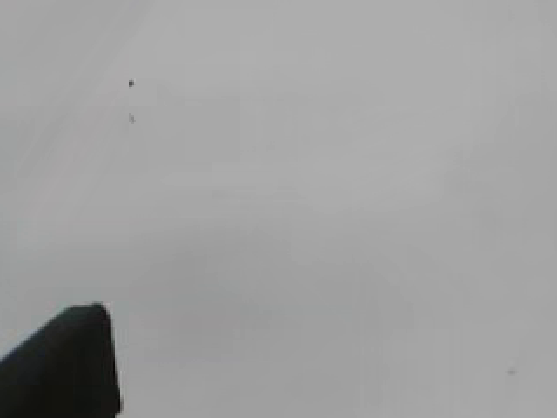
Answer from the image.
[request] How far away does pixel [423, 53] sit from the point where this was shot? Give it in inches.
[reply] about 16.5 in
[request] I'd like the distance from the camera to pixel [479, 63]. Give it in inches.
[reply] about 16.3 in
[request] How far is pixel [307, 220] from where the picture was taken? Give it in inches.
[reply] about 15.2 in
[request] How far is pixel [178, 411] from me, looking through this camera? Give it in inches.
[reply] about 14.1 in
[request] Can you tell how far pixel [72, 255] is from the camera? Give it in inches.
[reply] about 15.4 in
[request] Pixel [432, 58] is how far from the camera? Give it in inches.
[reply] about 16.4 in
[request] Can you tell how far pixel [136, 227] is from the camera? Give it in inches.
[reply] about 15.5 in
